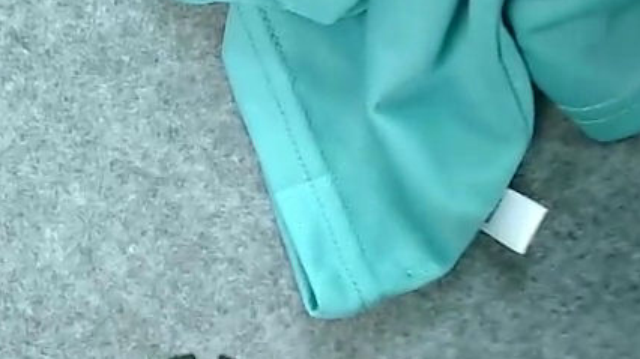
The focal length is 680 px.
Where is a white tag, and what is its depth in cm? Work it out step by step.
Position in the image: (517, 221)
Edges: (500, 244), (528, 198)
Apparent size = √((528 − 500)² + (244 − 198)²) = 54 px
Physical size ≈ 1.4 cm
Distance from the camera = focal length × physical size ÷ apparent size = 680 × 1.4 ÷ 54 = 17.6 cm
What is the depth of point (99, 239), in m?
0.22
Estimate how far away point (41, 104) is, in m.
0.22
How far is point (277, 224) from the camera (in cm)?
20.7
